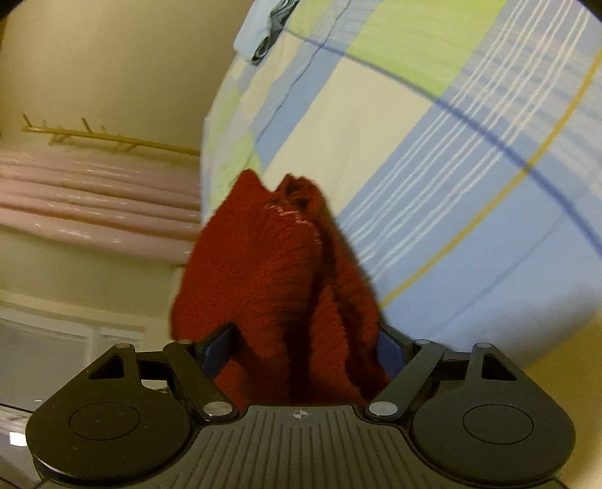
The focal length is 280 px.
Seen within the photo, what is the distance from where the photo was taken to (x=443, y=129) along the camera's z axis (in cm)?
12.0

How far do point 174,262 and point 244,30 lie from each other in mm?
933

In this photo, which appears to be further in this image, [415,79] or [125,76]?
[125,76]

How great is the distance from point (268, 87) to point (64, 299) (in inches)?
72.53

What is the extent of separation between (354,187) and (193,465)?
16.6cm

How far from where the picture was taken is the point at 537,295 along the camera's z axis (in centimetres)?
7.6

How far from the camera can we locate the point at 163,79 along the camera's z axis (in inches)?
44.29

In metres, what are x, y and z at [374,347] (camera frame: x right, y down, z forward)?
(0.036, 0.043, 0.131)

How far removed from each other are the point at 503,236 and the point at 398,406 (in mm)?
81

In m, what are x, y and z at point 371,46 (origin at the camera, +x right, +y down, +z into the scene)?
(0.057, -0.171, 0.173)

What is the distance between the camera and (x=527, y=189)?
0.083 m

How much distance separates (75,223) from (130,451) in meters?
1.277

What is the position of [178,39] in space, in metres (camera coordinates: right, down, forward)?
(-0.618, -1.112, 0.988)

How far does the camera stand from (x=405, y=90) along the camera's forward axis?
0.143 meters

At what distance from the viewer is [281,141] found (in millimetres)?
275

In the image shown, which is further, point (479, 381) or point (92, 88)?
point (92, 88)

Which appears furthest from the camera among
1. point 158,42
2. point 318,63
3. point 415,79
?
point 158,42

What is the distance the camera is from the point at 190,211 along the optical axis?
4.081 feet

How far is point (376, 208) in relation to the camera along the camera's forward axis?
0.155 metres

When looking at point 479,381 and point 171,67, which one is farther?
point 171,67

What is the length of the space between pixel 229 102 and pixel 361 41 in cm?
48.3

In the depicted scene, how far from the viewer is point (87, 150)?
1.197 m

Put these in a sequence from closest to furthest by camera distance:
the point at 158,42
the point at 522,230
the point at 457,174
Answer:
the point at 522,230, the point at 457,174, the point at 158,42
